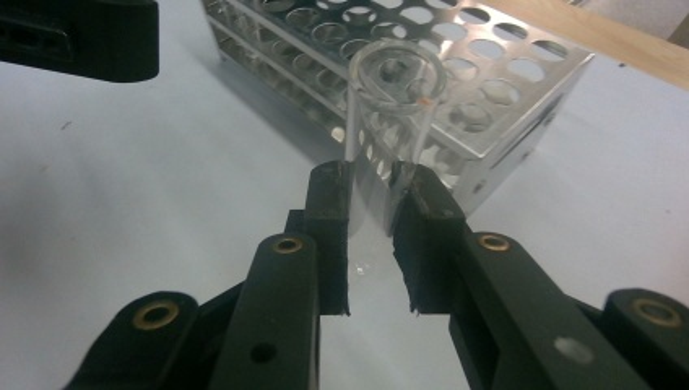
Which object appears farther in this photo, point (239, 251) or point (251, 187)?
point (251, 187)

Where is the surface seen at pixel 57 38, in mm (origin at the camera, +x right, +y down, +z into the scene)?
(-73, -40, 90)

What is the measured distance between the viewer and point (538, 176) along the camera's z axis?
22.8 cm

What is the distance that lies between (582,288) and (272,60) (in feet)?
0.747

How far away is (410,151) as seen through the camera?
72 millimetres

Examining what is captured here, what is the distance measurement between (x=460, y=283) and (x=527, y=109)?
4.49 inches

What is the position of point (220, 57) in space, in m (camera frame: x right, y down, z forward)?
(-0.108, -0.119, 0.307)

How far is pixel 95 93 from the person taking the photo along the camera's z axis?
28.2 centimetres

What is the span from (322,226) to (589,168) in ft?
0.746

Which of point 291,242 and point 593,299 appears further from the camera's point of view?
point 593,299

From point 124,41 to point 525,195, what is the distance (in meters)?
0.218

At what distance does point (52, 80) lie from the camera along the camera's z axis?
0.960 feet

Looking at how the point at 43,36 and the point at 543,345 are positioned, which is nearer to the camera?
the point at 543,345

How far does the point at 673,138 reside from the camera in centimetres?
24.3

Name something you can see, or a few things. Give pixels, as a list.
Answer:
- clear glass test tube (382, 138)

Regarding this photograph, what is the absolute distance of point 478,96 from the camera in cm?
16.2

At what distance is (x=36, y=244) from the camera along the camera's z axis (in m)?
0.207

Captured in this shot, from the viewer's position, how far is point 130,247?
205 millimetres
